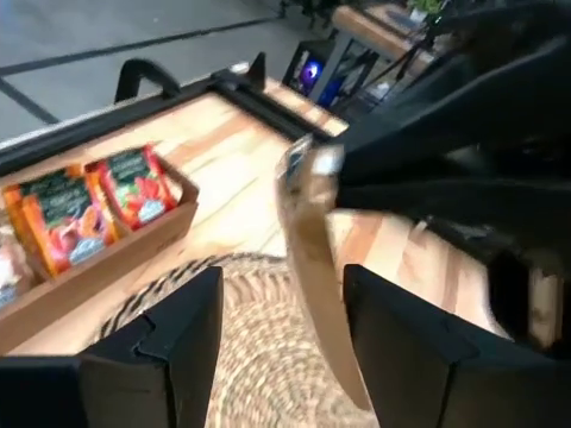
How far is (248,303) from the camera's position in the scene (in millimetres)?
380

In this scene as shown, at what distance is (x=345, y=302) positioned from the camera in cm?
10.7

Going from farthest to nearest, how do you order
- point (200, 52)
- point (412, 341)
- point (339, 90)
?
point (200, 52) → point (339, 90) → point (412, 341)

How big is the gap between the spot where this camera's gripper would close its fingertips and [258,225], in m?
0.370

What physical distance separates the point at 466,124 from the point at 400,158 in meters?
0.019

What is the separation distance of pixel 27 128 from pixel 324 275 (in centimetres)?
183.8

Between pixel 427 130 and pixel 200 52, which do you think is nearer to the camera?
pixel 427 130

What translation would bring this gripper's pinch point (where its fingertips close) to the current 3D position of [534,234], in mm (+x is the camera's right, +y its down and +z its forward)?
(71, -14, 6)

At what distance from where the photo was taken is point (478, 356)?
0.061 m

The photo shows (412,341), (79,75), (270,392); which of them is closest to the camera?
(412,341)

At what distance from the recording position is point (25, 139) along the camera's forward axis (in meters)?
0.397

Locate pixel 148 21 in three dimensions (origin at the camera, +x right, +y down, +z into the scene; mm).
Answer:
(-1046, -1463, 2848)

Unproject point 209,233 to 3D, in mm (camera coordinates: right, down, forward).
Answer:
(-86, 22, 433)

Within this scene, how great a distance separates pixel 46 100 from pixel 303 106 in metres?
1.509

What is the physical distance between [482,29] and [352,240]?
428mm

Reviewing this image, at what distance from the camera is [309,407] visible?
328 millimetres

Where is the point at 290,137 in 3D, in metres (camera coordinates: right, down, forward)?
(0.008, -0.132, 0.670)

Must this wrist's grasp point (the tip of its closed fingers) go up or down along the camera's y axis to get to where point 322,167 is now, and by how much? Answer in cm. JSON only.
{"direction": "up", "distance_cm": 3.3}

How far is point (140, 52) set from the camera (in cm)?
245.0

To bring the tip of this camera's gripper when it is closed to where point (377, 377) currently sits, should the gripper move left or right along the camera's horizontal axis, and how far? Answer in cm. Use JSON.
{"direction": "right", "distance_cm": 2.0}

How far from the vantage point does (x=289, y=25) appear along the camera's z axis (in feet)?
14.140

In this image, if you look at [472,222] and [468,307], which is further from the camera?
[468,307]

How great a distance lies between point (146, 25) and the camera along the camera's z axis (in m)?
2.801

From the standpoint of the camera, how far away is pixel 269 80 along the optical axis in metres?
0.831

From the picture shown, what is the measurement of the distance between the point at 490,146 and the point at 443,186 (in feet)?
0.052

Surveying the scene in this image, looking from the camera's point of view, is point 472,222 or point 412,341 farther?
point 472,222

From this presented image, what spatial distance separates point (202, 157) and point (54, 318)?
302 mm
